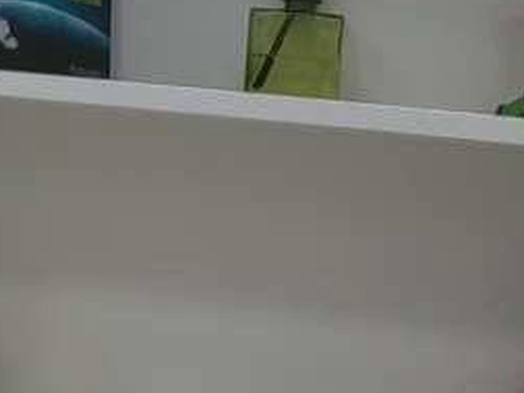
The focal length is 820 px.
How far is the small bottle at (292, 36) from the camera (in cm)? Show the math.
Physical size ≈ 8.3 cm
Opposite edges: (250, 33), (341, 41)
Size in pixels = √((341 − 250)² + (41 − 33)²) = 91 px
Depth = focal length × physical size / size in pixels = 820 × 8.3 / 91 = 74.8 cm
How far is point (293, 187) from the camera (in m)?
0.80
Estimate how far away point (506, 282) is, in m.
0.79
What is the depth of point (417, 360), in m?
0.81
